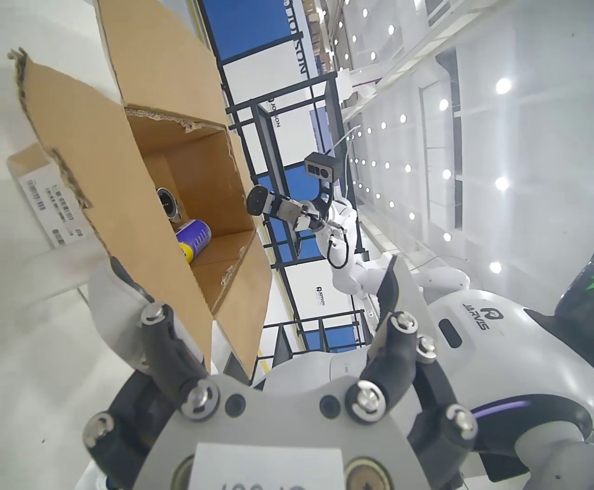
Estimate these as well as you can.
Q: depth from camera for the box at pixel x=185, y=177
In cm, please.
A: ~48.8 cm
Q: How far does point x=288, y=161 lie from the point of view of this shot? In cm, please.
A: ~305.7 cm
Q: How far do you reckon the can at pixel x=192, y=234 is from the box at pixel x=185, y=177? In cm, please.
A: ~14.9 cm
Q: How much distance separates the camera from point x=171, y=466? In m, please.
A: ~0.046 m
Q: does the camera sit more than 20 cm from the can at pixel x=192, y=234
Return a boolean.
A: true
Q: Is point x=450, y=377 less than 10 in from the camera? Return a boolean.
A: false
